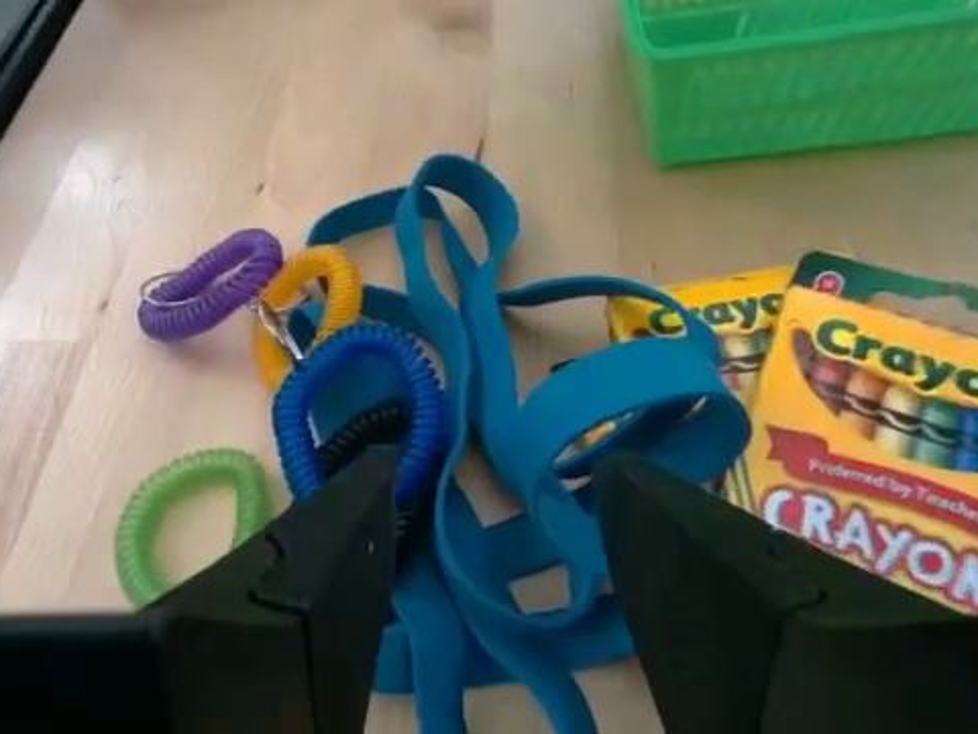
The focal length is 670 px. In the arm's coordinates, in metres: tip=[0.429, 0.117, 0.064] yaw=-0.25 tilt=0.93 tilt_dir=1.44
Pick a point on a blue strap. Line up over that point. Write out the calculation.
Blue strap: pixel (465, 641)
Going straight down, the gripper lands at: (529, 589)
Error right in the picture ≈ -0.016 m
Error up in the picture ≈ -0.013 m
Picture right, in the arm's axes = (cos(yaw), sin(yaw)) = (cos(-0.25), sin(-0.25)) = (0.969, -0.247)
Picture up, in the arm's axes = (-sin(yaw), cos(yaw)) = (0.247, 0.969)
Move = error right * picture right + error up * picture up = -0.016 * (0.969, -0.247) + (-0.013) * (0.247, 0.969) = (-0.019, -0.009) m
Target = tip + move = (0.429, 0.117) + (-0.019, -0.009) = (0.410, 0.108) m
Length of the move = sqrt((-0.019)^2 + (-0.009)^2) = 0.021 m
Lined up before moving (within 0.02 m)? 0.021 >= 0.02, so no
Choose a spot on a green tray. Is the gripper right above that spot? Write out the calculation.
Green tray: pixel (767, 74)
Going straight down, the gripper lands at: (529, 589)
Error right in the picture ≈ 0.084 m
Error up in the picture ≈ 0.140 m
Picture right, in the arm's axes = (cos(yaw), sin(yaw)) = (cos(-0.25), sin(-0.25)) = (0.969, -0.247)
Picture up, in the arm's axes = (-sin(yaw), cos(yaw)) = (0.247, 0.969)
Move = error right * picture right + error up * picture up = 0.084 * (0.969, -0.247) + 0.140 * (0.247, 0.969) = (0.116, 0.115) m
Target = tip + move = (0.429, 0.117) + (0.116, 0.115) = (0.545, 0.232) m
Length of the move = sqrt(0.116^2 + 0.115^2) = 0.163 m
Lined up (within 0.02 m)? 0.163 >= 0.02, so no
